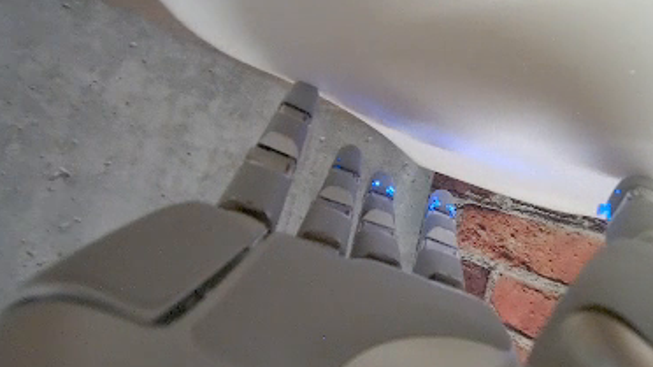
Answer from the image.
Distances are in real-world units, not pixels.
Query: How much distance lies between the spot at x=83, y=39 and the spot at x=125, y=132, point to point?
Result: approx. 0.073 metres
Query: Check if the spot at x=143, y=11 is closer to camera than the spot at x=350, y=137.
Result: yes
Query: How far into the scene is the spot at x=125, y=132, counting from the camera?
Result: approx. 0.390 metres
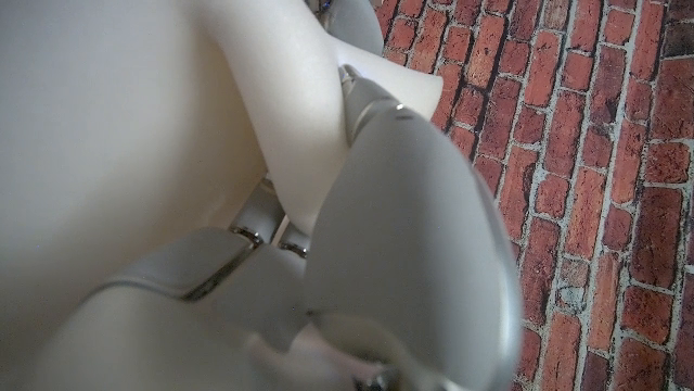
Query: How much distance lies between the spot at x=532, y=200 and the spot at x=513, y=102, point to point?
Result: approx. 0.212 metres
Query: Check if the spot at x=621, y=370 is closer to camera than the spot at x=598, y=101.
Result: yes
Query: How far into the scene is the spot at x=389, y=59, counting from the camera?
Result: approx. 0.611 metres
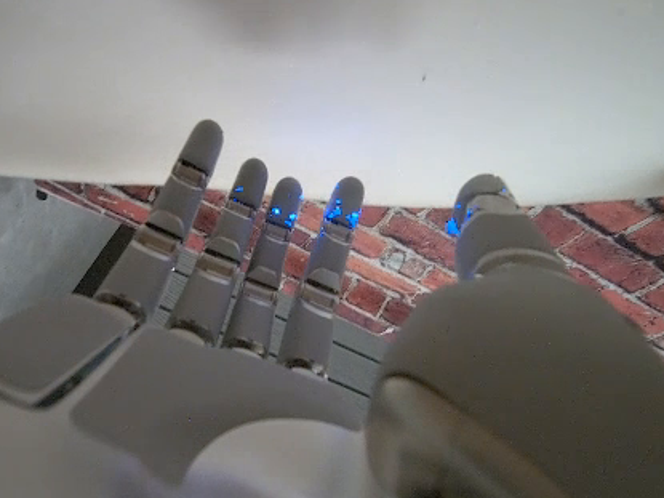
Query: How much distance lies between the spot at x=663, y=232 and the spot at x=396, y=316, point to point?
Result: approx. 0.470 metres
Query: Check if the spot at x=396, y=316 is closer to camera than the spot at x=616, y=237.
Result: no
Query: How far into the scene is the spot at x=663, y=232, counting from the camera?
Result: approx. 0.684 metres
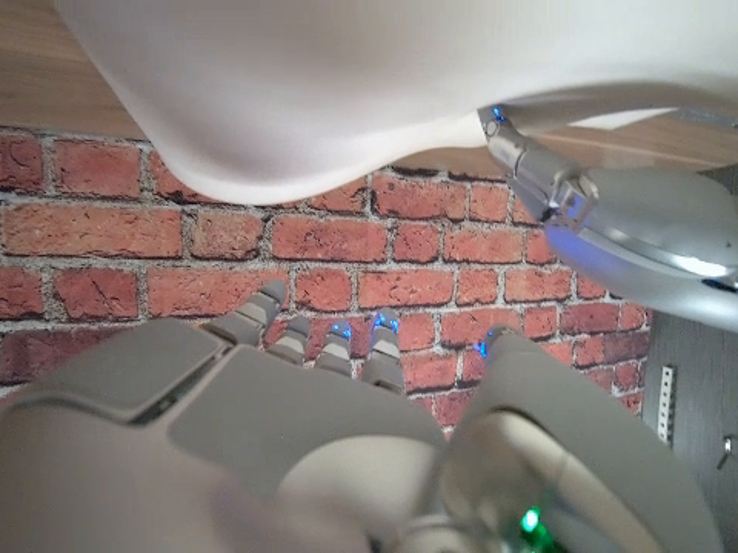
Query: How much distance lies between the spot at x=126, y=117 and the spot at x=437, y=246, point to point?
Result: approx. 0.450 metres
Query: Check if the spot at x=626, y=188 is closer to camera than the spot at x=451, y=292.
Result: yes
Query: How far into the scene is the spot at x=368, y=182, counting from the camera?
Result: approx. 0.540 metres
